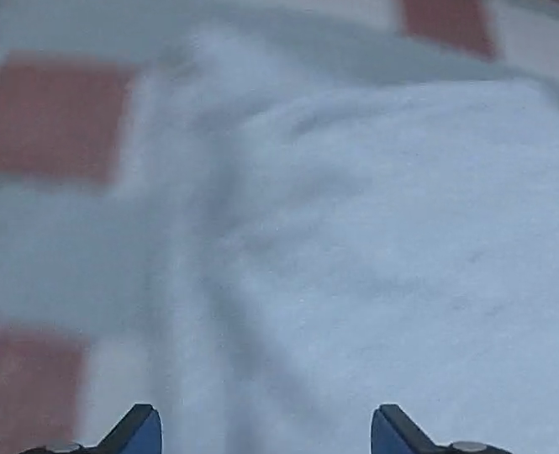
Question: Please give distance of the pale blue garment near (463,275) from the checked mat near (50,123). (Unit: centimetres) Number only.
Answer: 20.5

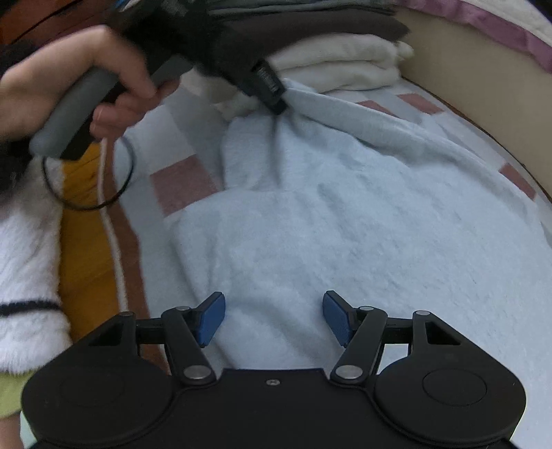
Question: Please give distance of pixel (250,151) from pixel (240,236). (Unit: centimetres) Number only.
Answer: 10.9

